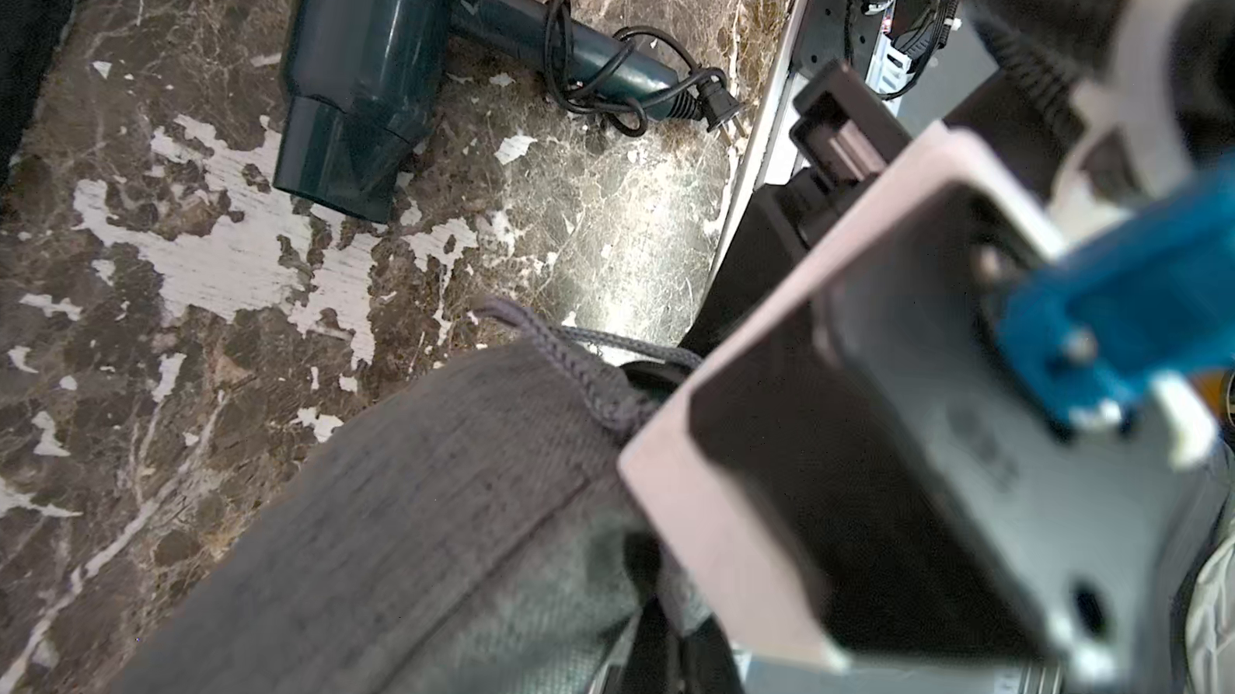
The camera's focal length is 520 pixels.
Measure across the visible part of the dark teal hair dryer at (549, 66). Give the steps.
Physical size ≈ 24.0 cm
Opposite edges: (293, 14), (737, 104)
Apparent size = √((737 − 293)² + (104 − 14)²) = 453 px
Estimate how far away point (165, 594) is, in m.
0.261
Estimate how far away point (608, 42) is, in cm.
30.7
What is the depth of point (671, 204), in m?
0.375
